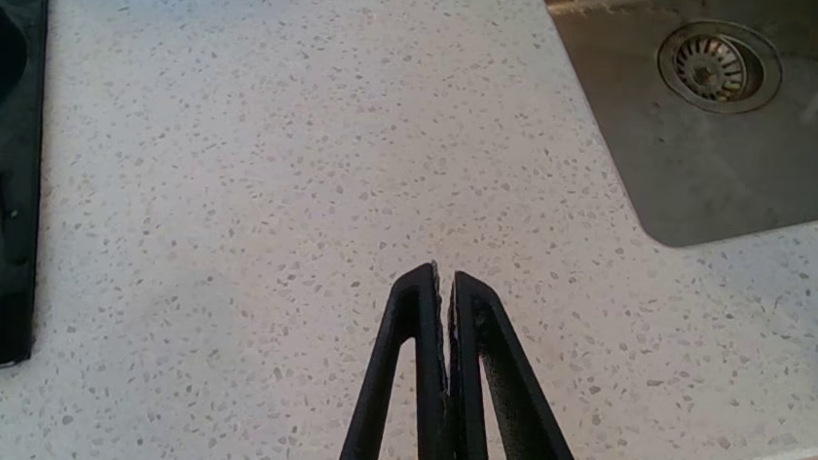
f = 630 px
Prompt: If I poke the drain on its left side, will it slide toward the centre of the photo?
Response: no

Prompt: Where should a robot be, left or right of the drain, to pull it away from the side edge of the picture it's nearest?
Response: left

